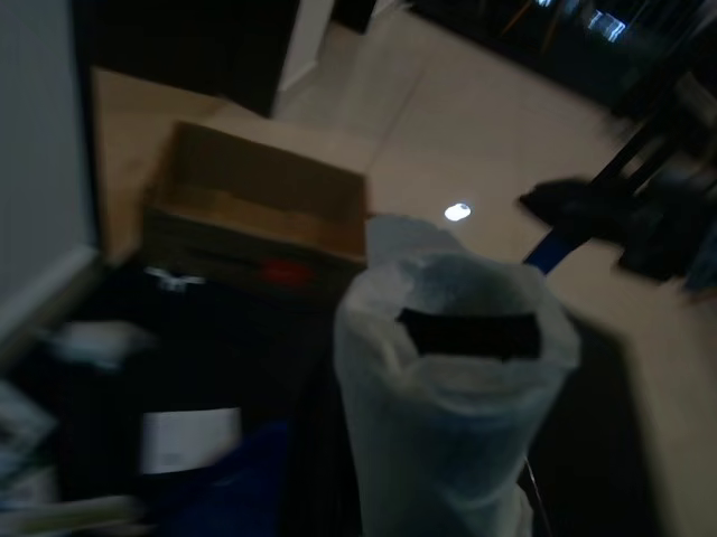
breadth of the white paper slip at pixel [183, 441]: 8.7 centimetres
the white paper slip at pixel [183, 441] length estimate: 14.3 centimetres
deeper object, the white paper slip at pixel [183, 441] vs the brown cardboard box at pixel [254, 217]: the brown cardboard box
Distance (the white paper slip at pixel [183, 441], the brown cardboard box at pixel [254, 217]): 56.2 centimetres
